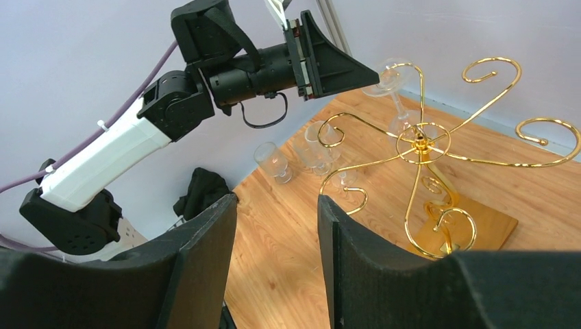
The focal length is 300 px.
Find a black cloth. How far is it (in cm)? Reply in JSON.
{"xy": [208, 188], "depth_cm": 87.1}
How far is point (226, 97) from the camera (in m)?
0.372
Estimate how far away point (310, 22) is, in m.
0.338
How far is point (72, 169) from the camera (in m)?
0.378
